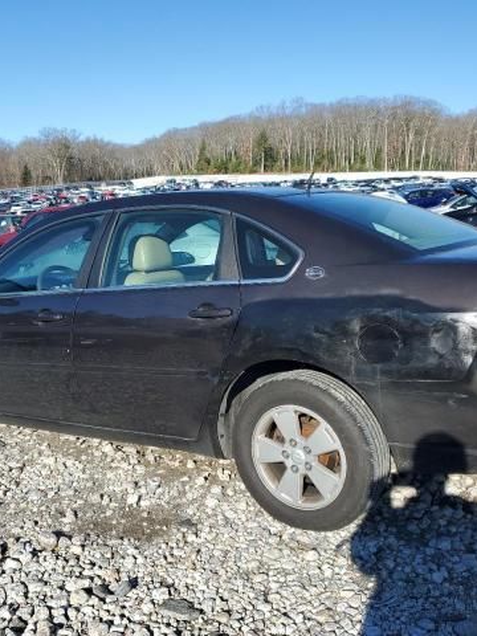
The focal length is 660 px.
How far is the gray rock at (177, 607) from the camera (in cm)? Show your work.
Edge pixels: (160, 603), (201, 614)
True size: about 16.1 cm
Apparent size = sqrt((201 - 160)^2 + (614 - 603)^2) = 42 px
Distance from the camera = focal length * true size / apparent size = 660 * 16.1 / 42 = 253.0 cm
